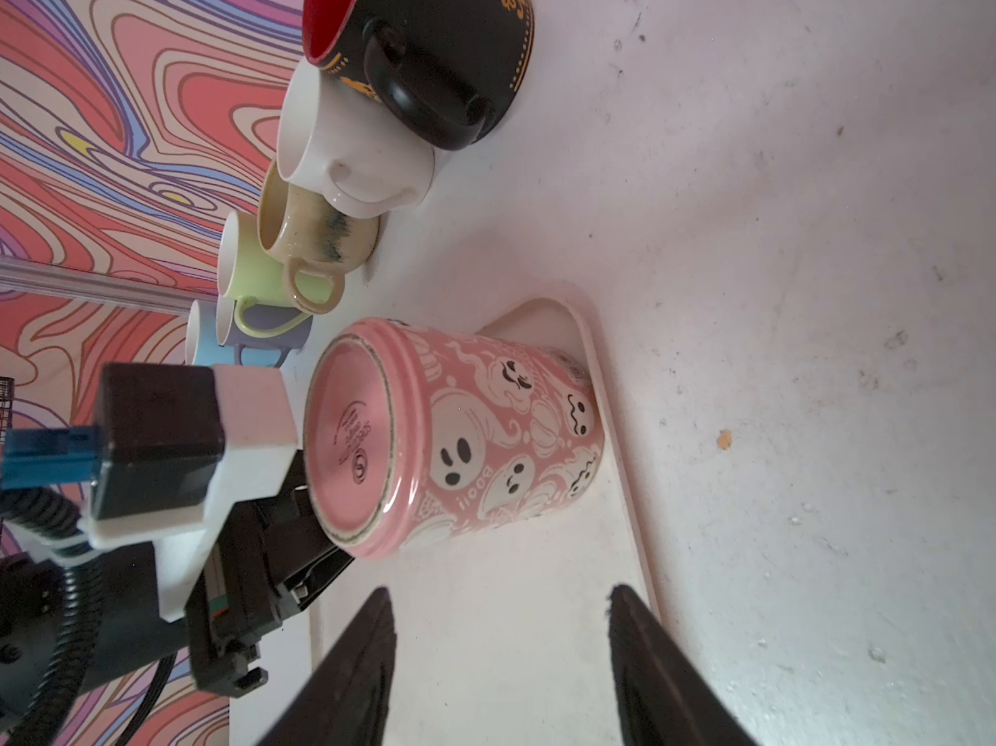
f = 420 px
A helper must lay a rope straight from the camera to one object. Which requires the shortest rope, the handle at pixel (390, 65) or the beige mug at pixel (319, 242)?
a: the beige mug b: the handle
b
To get the beige mug at pixel (319, 242) more centred, should the arm rotate the camera a bit left?
a: no b: yes
b
